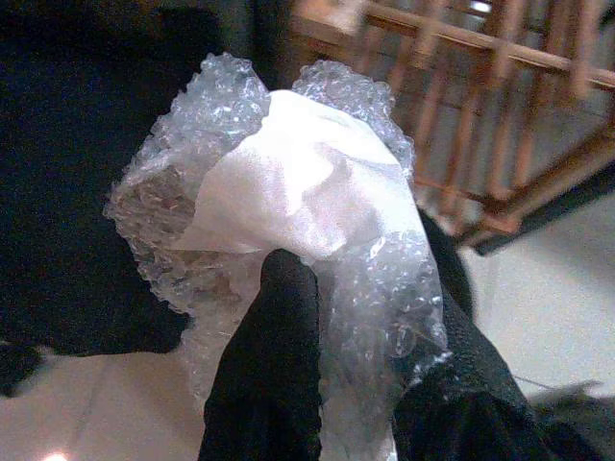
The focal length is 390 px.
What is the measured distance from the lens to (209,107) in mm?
97

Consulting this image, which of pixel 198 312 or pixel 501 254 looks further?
pixel 501 254

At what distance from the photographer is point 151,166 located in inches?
3.84

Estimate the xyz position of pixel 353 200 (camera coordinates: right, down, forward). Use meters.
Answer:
(0.009, -0.006, 0.082)

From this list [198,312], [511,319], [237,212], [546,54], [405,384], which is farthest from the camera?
[511,319]

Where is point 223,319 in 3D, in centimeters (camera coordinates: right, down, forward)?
(-3.0, 3.1, 13.1)

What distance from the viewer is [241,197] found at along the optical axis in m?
0.088

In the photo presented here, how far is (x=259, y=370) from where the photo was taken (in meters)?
0.062

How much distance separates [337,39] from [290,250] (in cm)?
20.0

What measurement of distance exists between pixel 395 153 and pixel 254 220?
40 mm

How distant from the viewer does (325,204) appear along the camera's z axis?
84mm

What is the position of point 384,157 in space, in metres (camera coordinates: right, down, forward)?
(0.017, -0.017, 0.092)

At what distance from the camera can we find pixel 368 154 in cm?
9.1

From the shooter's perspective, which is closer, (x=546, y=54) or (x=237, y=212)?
(x=237, y=212)

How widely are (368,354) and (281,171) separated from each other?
4.2 cm

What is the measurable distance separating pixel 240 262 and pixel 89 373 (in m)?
0.588

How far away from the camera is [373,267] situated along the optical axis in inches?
2.92

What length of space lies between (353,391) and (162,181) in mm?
68

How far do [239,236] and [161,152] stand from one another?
2.9 cm

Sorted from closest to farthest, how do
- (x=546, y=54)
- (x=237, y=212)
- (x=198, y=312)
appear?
(x=237, y=212) < (x=198, y=312) < (x=546, y=54)

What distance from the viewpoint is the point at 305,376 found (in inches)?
2.38

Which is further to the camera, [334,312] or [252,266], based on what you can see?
[252,266]

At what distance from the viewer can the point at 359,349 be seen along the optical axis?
0.071 metres
